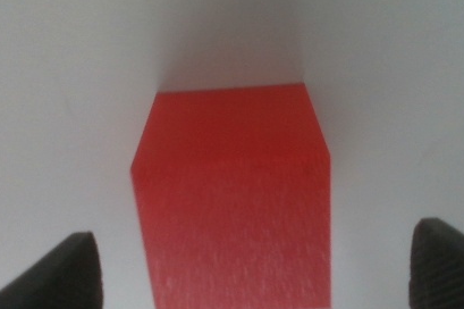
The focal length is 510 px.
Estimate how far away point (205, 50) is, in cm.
15.8
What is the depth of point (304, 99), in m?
0.15
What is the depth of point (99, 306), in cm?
11.7
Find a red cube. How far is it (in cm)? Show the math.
Location: (234, 202)
Opposite edges: (137, 208), (329, 195)
Size in pixels = sqrt((329 - 137)^2 + (208 - 195)^2) = 192 px
Real size ≈ 4.6 cm
Distance from the camera = focal length * real size / size in pixels = 510 * 4.6 / 192 = 12.2 cm
